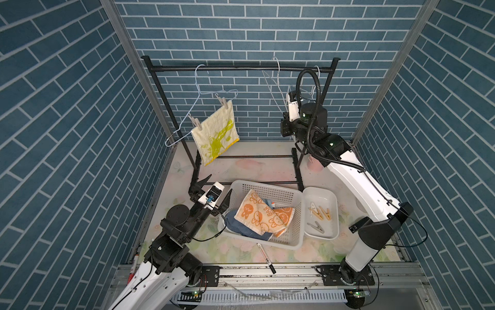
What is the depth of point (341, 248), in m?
0.83
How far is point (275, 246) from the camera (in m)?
0.73
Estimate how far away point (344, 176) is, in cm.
49.6
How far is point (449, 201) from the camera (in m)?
0.66
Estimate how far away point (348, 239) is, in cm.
85.2
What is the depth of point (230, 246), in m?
0.83
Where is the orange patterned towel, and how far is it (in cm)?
(255, 214), 82.4 cm
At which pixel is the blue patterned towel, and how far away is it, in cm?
(234, 225), 81.8 cm
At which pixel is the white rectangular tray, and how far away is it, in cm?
(321, 220), 90.0 cm
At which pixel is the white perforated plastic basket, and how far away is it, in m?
(284, 196), 0.919 m
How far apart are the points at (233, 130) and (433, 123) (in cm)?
82.3
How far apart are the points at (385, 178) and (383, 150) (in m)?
0.14
